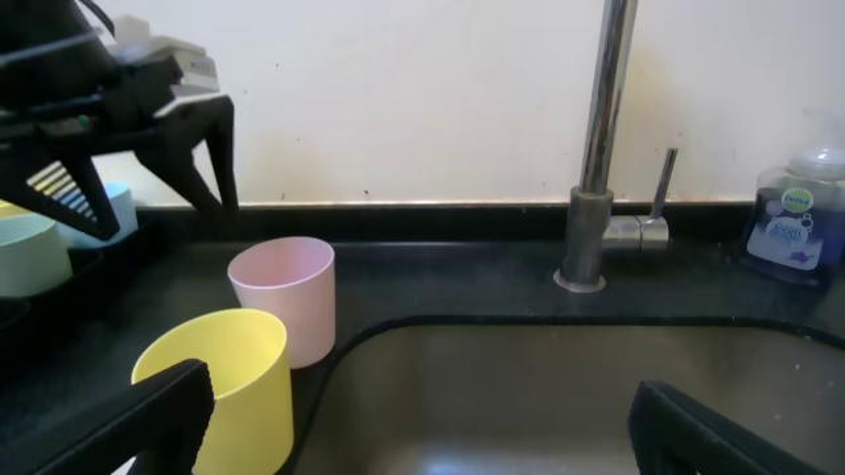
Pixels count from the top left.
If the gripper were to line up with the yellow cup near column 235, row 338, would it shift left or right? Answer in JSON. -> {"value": "left"}
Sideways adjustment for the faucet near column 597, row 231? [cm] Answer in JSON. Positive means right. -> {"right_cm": 15.8}
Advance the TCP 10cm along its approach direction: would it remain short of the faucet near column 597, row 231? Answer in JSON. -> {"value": true}
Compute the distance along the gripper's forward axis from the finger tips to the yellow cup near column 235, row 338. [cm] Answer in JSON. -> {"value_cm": 13.9}
